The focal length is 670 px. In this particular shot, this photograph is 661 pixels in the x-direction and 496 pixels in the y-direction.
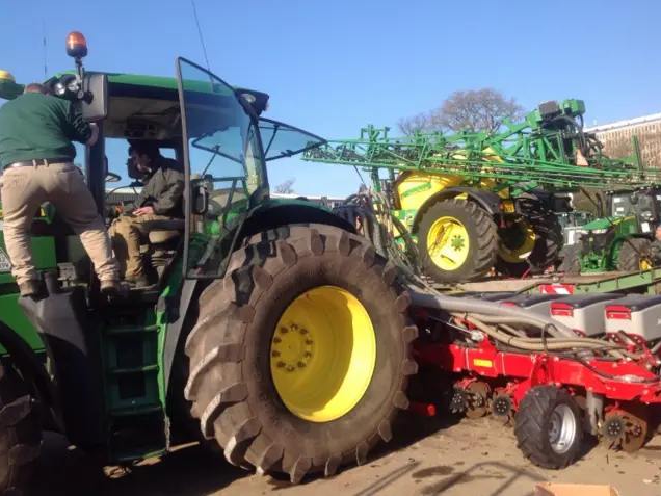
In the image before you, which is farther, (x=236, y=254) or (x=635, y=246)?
(x=635, y=246)

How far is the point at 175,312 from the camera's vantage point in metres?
3.75

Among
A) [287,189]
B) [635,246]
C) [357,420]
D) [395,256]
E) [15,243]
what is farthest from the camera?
[287,189]

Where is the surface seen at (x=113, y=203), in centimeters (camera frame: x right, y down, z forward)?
(-143, -29, 442)

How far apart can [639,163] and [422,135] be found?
348cm

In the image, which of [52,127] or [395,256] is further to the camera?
[395,256]

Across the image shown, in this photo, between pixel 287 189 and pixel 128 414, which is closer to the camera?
pixel 128 414

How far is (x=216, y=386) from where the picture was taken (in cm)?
355

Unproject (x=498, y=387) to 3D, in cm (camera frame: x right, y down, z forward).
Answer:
(121, 100, 483)

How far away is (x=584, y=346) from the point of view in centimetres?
424

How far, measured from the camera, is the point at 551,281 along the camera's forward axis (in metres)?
7.34

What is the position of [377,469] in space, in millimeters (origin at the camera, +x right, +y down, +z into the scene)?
(287, 1346, 4074)

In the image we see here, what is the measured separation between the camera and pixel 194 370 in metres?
3.54

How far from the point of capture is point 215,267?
3847 mm

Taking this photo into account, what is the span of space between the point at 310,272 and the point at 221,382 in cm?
83

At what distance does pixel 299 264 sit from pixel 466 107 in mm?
38573

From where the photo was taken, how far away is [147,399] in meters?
3.66

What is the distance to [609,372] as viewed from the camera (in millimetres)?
4033

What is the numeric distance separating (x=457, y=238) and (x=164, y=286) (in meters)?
7.16

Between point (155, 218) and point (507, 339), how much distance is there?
8.01 feet

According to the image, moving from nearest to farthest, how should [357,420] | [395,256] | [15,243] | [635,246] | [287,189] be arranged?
[15,243]
[357,420]
[395,256]
[635,246]
[287,189]

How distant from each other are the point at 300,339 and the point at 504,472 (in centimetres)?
147

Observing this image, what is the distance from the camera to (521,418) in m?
4.01
